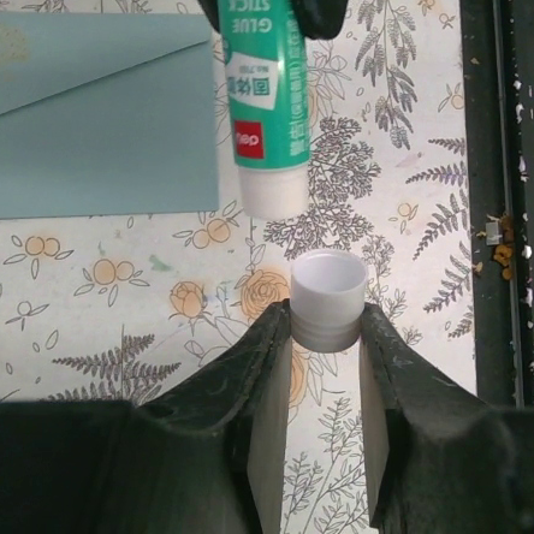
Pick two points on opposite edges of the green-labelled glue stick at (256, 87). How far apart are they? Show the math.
True size ≈ 1.8 cm
Endpoints: (228, 90), (305, 82)
Size in pixels = √((305 - 228)² + (90 - 82)²) = 77 px
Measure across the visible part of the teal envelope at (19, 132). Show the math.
True size ≈ 10.9 cm
Endpoints: (19, 13), (19, 217)
Size in pixels = 217 - 13 = 204 px
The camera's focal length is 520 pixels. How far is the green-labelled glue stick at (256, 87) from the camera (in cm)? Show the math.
Distance from the camera = focal length · true size / size in pixels = 520 · 1.8 / 77 = 12.2 cm
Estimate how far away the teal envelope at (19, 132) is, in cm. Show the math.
Distance from the camera = focal length · true size / size in pixels = 520 · 10.9 / 204 = 27.8 cm
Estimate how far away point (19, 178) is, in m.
0.26
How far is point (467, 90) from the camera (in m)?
0.30
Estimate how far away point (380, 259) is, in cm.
28.3
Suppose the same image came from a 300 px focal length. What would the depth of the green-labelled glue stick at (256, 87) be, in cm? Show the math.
Distance from the camera = focal length · true size / size in pixels = 300 · 1.8 / 77 = 7.0 cm
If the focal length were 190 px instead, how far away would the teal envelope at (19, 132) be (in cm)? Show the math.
Distance from the camera = focal length · true size / size in pixels = 190 · 10.9 / 204 = 10.2 cm
